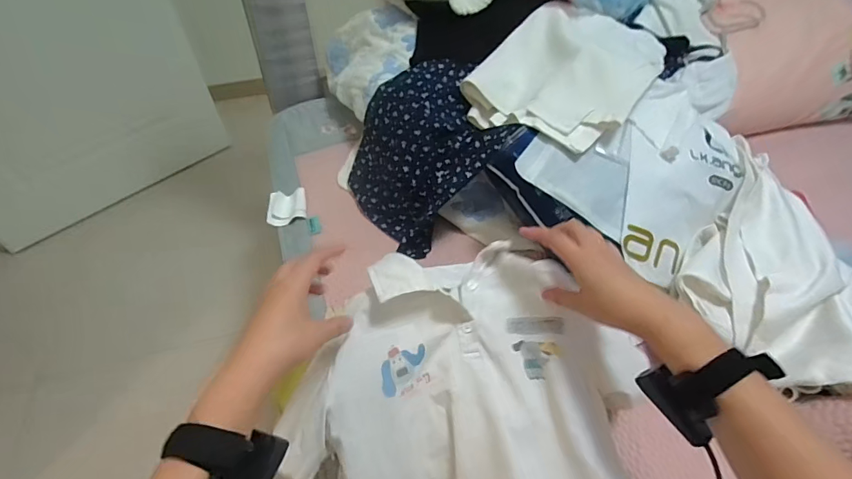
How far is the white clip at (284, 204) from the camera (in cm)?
76.0
